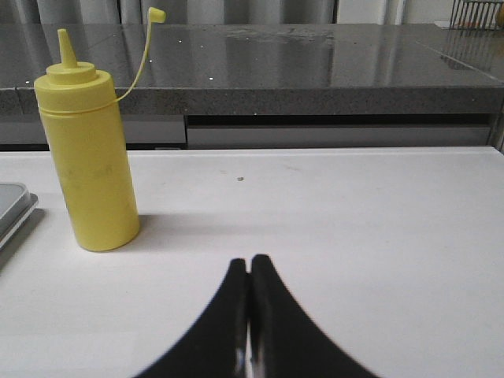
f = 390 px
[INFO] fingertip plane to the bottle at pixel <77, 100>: 0.210 m.
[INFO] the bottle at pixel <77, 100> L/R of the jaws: Left.
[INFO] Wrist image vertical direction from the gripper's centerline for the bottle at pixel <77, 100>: Up.
